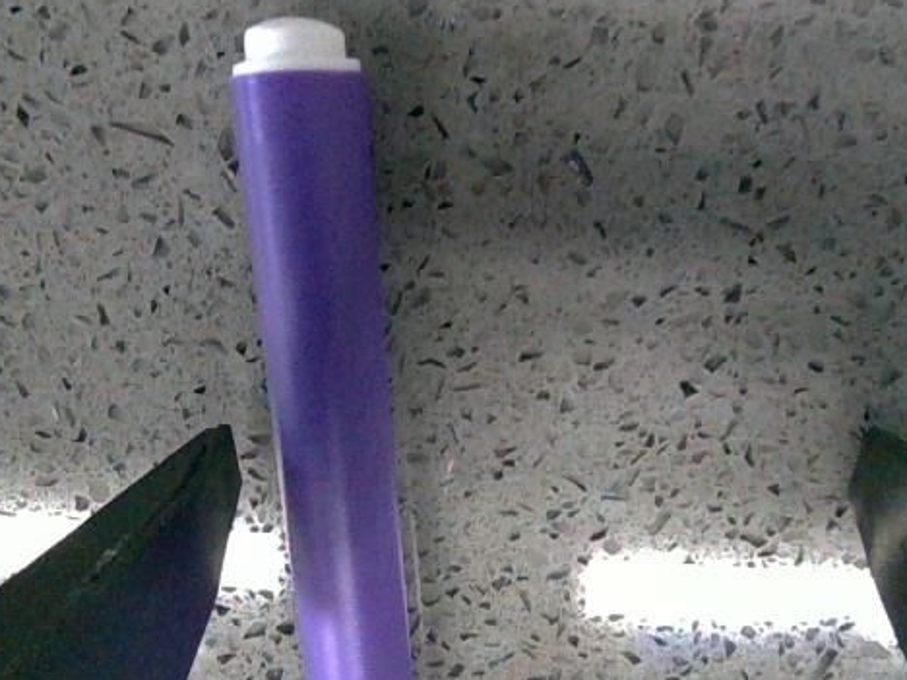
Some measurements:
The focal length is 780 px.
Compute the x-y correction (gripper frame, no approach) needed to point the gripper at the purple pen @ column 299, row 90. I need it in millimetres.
Left: 28 millimetres and up: 46 millimetres.
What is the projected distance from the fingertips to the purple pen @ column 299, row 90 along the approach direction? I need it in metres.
Approximately 0.009 metres.
